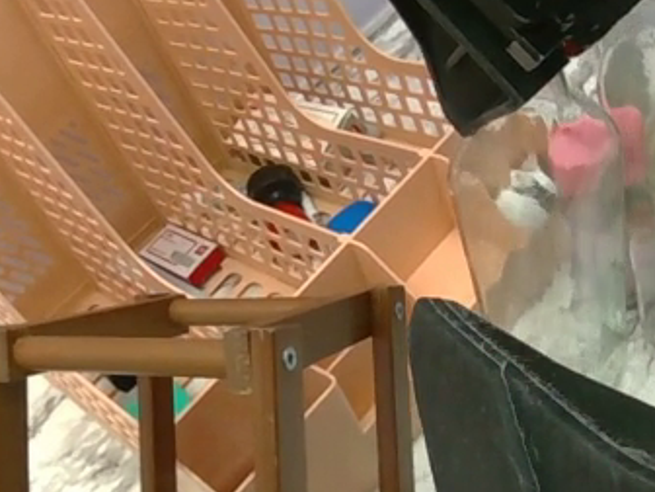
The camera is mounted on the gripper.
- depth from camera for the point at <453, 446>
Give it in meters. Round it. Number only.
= 0.13
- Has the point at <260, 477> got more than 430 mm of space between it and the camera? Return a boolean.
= False
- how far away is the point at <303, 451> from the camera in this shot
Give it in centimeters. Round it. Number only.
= 27
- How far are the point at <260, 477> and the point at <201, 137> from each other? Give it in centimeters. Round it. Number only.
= 49
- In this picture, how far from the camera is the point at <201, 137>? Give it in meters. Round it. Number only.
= 0.72
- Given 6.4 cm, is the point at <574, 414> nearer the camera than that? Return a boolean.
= False
